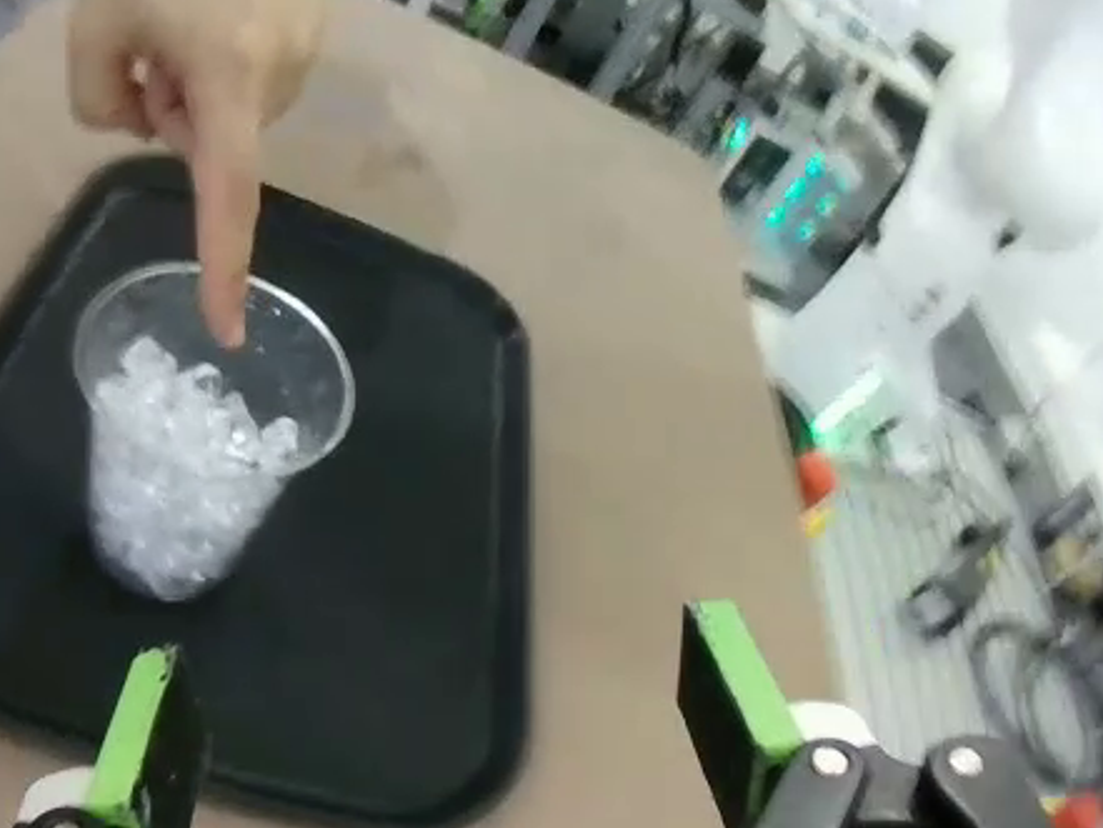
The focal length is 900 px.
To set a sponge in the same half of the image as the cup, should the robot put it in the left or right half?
Left
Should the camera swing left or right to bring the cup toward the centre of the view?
Left
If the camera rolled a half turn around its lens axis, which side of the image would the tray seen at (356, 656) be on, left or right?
Right
